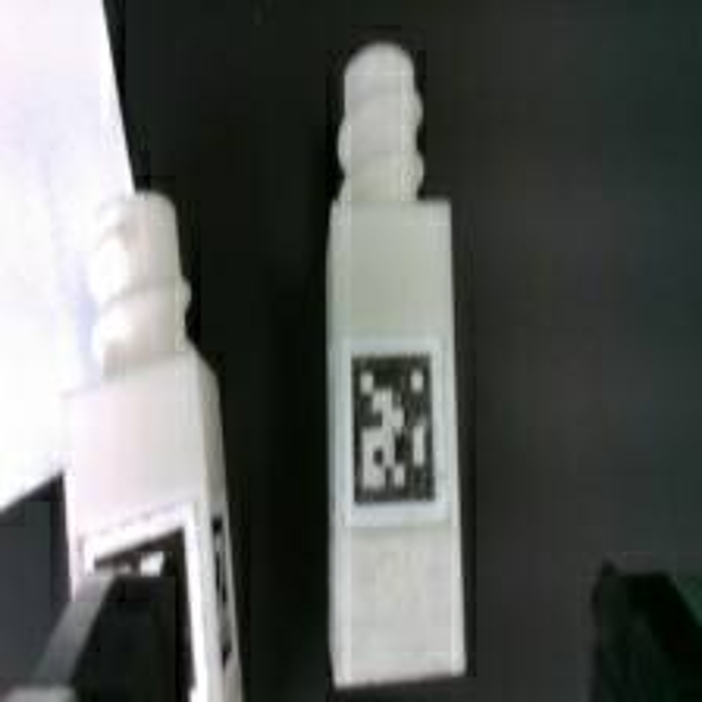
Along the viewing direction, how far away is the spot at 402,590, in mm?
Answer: 114
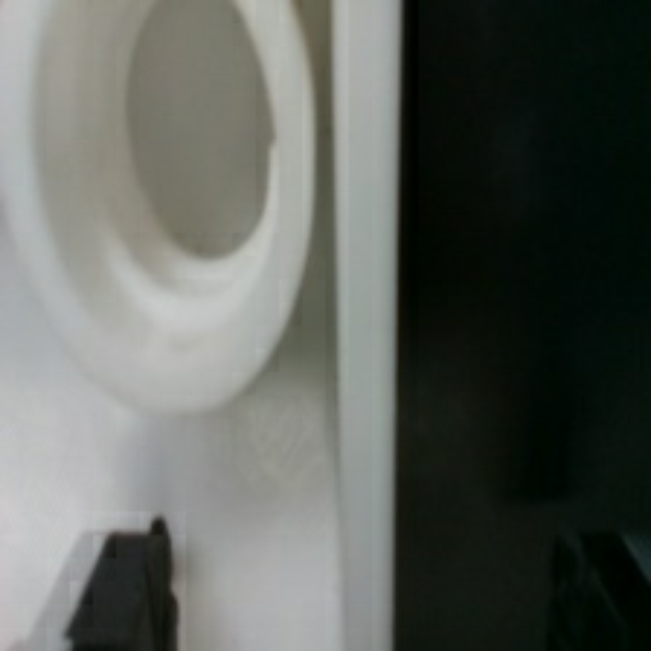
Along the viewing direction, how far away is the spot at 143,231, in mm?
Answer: 69
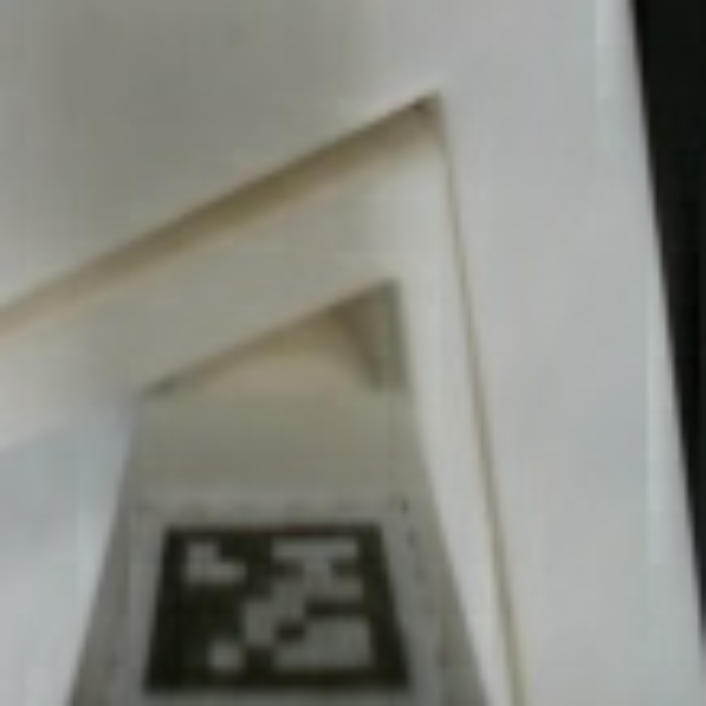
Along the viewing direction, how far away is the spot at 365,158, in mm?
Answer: 113
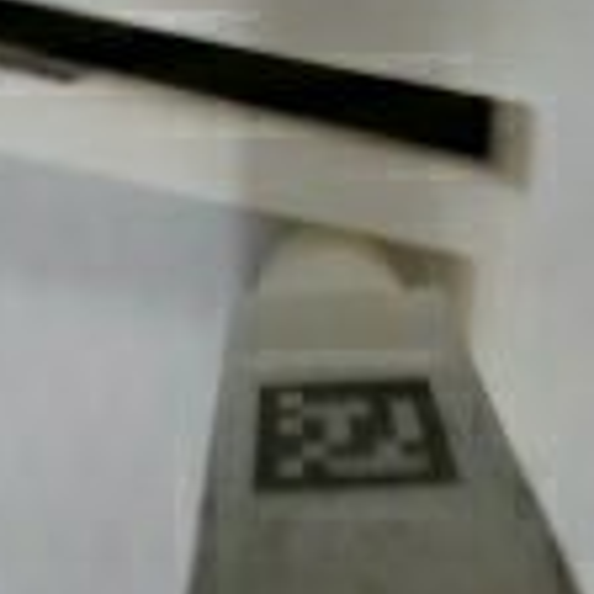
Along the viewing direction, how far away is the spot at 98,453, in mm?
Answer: 153
